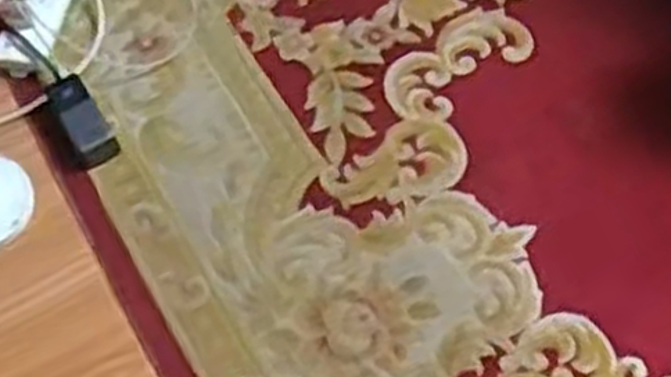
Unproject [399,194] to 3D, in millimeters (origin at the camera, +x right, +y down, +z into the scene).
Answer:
(88, 8, 1486)

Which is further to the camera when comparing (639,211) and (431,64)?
(431,64)

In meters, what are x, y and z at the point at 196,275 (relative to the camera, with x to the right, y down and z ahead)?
(-0.180, 0.113, 1.454)

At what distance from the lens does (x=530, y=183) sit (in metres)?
1.450

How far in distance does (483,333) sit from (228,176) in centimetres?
41.0

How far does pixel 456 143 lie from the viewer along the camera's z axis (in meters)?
1.515

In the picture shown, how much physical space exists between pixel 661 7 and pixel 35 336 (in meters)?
0.971

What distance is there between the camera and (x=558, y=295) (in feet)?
4.594

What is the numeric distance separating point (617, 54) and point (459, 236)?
35.1 cm

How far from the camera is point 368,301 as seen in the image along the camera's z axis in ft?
4.679

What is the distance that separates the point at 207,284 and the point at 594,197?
51.9cm

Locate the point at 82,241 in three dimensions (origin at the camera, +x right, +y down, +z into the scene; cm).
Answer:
(-33.1, 7.0, 148.3)

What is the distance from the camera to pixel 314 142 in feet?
5.033

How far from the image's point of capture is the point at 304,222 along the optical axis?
1.473 m

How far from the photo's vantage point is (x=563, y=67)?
1.537 meters

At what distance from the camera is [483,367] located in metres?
1.364

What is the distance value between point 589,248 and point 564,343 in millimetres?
132

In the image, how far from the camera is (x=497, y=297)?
140.2 cm

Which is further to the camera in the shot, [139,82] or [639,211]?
[139,82]

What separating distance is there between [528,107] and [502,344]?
345mm
